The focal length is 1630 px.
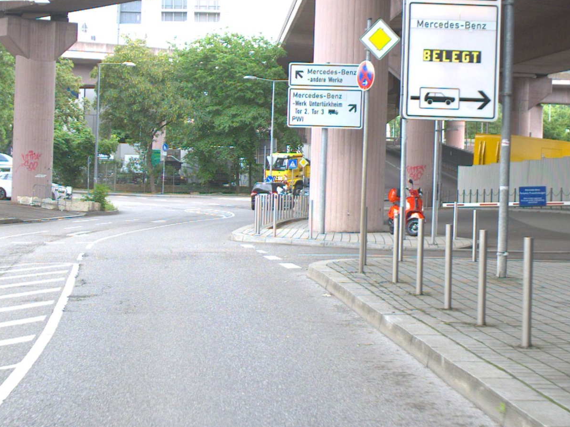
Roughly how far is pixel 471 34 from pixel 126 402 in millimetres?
12858

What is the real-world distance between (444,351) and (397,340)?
98.6 inches

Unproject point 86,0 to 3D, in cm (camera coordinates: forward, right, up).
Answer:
(7528, -923, 986)

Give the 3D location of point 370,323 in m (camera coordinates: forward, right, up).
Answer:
(17.63, 0.92, -1.19)

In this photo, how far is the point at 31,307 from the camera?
744 inches

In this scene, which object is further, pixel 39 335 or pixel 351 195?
pixel 351 195

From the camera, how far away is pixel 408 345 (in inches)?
604

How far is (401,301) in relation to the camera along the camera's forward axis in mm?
18467

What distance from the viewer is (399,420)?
35.1ft

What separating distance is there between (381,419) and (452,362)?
236cm

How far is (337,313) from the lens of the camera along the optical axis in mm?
18803

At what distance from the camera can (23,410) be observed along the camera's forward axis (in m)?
10.8

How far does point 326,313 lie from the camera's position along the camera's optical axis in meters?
18.8

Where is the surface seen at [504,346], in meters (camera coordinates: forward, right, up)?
(13.72, 1.84, -1.11)

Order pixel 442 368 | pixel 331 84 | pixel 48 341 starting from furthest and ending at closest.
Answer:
pixel 331 84
pixel 48 341
pixel 442 368

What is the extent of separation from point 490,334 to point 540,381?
338cm

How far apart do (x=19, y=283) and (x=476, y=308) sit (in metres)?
7.89

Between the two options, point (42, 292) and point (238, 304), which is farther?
point (42, 292)

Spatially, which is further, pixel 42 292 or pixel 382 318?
pixel 42 292

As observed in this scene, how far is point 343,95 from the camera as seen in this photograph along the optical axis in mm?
41445

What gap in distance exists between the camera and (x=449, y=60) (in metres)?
23.0

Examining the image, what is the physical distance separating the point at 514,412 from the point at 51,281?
13.8 m

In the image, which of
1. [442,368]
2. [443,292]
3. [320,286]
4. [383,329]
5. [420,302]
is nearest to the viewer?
[442,368]
